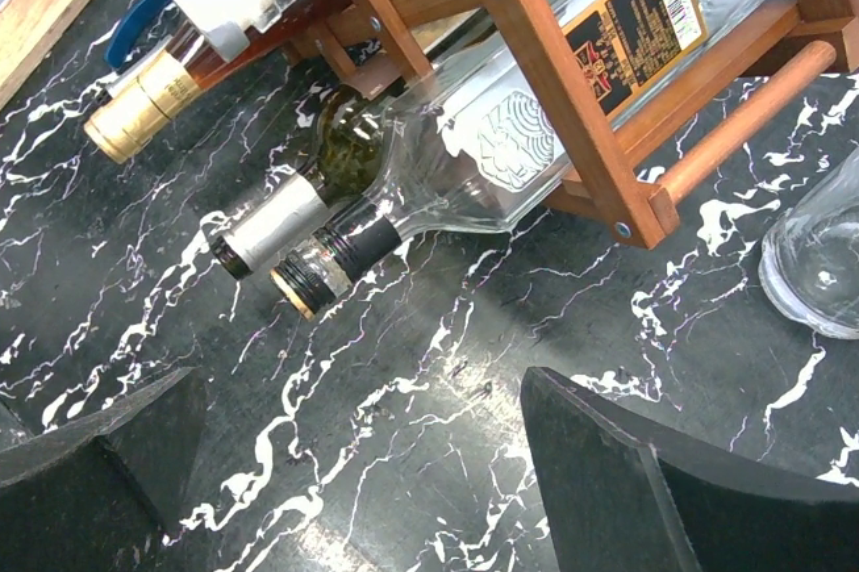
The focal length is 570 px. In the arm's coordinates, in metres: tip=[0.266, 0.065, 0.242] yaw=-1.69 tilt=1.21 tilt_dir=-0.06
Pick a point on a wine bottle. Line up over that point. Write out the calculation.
Wine bottle: at (475, 161)
Going straight down, the gripper lands at: (423, 451)
Offset right in the image ≈ 0.037 m
Offset up in the image ≈ 0.097 m
Image right, in the arm's axes = (cos(yaw), sin(yaw)) = (cos(-1.69), sin(-1.69)) = (-0.119, -0.993)
Image up, in the arm's axes = (-sin(yaw), cos(yaw)) = (0.993, -0.119)
Move = offset right × image right + offset up × image up = 0.037 × (-0.119, -0.993) + 0.097 × (0.993, -0.119) = (0.092, -0.048) m
New position = tip + move = (0.266, 0.065) + (0.092, -0.048) = (0.358, 0.017) m
Distance to move = √(0.092² + (-0.048)²) = 0.104 m
Lined up already (within 0.02 m)? 0.104 ≥ 0.02, so no
